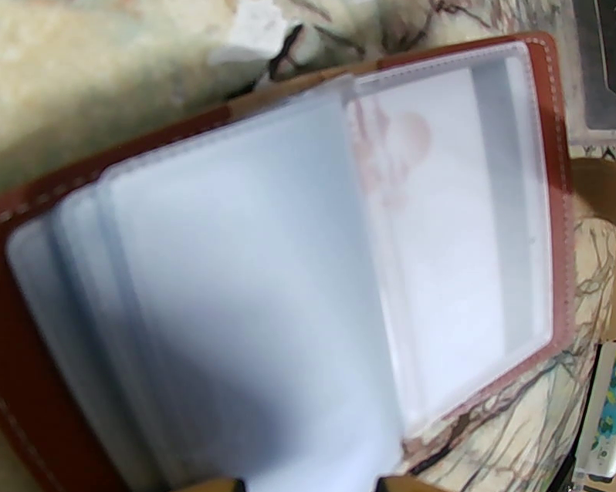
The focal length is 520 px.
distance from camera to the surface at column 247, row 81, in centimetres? 9.7 centimetres
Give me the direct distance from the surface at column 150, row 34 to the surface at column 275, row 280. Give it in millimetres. 47 millimetres
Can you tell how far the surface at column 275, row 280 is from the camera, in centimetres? 8.5 centimetres
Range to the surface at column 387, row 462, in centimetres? 11.5 centimetres
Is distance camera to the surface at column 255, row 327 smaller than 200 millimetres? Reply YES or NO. YES
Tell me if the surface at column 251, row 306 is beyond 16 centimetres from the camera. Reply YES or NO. NO
